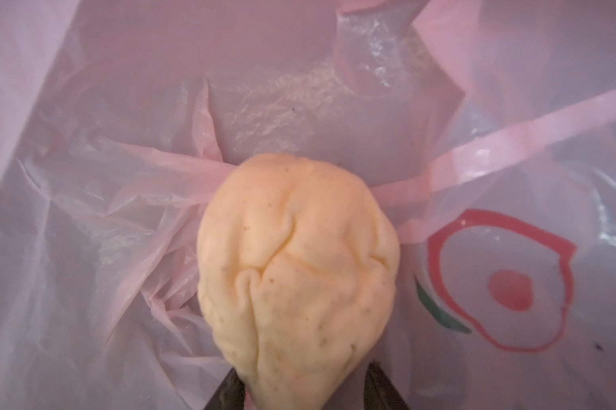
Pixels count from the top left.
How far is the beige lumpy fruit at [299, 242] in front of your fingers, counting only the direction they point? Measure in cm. About 0.7 centimeters
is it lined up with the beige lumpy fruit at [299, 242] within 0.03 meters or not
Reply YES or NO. NO
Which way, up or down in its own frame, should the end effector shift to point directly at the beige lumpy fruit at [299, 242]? Up
